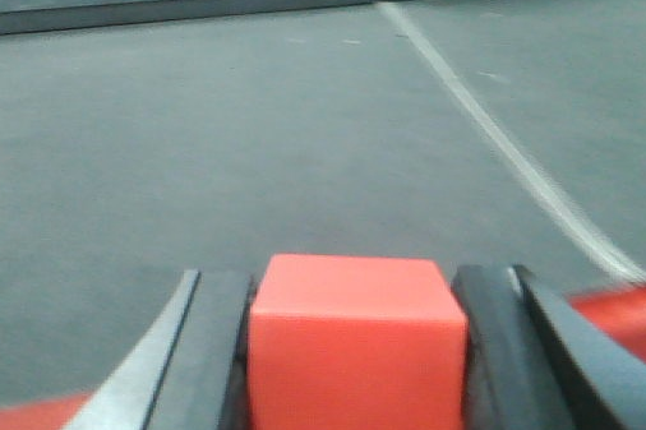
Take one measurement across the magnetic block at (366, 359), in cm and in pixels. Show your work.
True size ≈ 3.1 cm
Edges: (248, 359), (465, 359)
Size in the image = 465 - 248 = 217 px
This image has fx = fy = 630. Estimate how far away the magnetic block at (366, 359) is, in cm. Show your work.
Depth = focal length · true size / size in the image = 630 · 3.1 / 217 = 9.0 cm
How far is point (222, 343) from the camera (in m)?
0.09
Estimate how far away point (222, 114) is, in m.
0.80
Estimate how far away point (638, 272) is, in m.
0.52
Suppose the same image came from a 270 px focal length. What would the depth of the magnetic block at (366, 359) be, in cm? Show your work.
Depth = focal length · true size / size in the image = 270 · 3.1 / 217 = 3.9 cm
